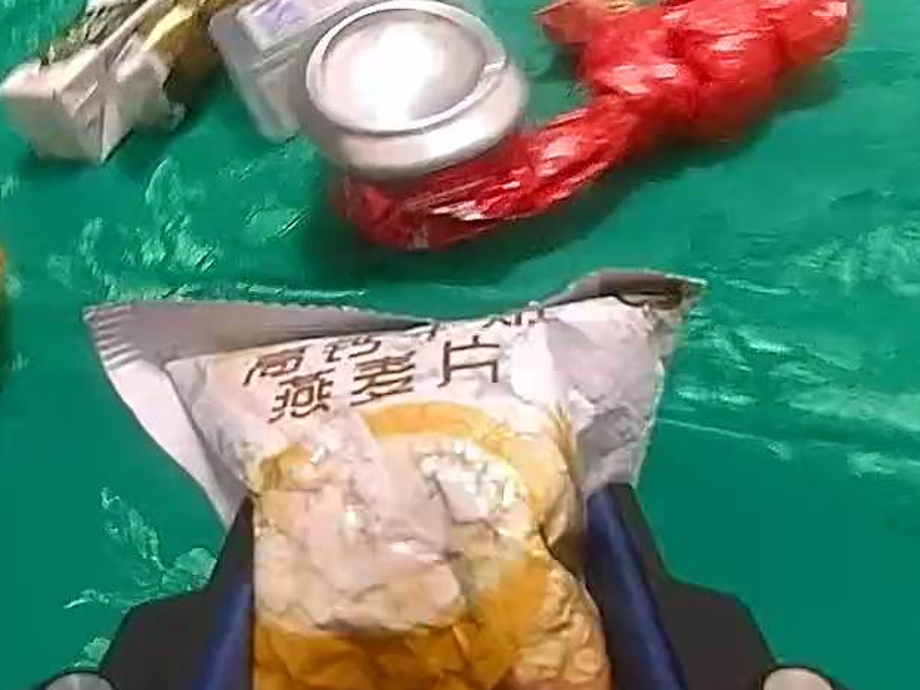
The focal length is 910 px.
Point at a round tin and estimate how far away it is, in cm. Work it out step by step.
Pixel: (408, 87)
Opposite edges: (303, 126), (502, 50)
Size in pixels = sqrt((502 - 303)^2 + (126 - 50)^2) = 213 px
True size ≈ 5.6 cm
Depth = focal length * true size / size in pixels = 910 * 5.6 / 213 = 23.9 cm
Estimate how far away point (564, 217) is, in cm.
24.6
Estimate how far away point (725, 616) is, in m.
0.09
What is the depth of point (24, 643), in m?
0.20
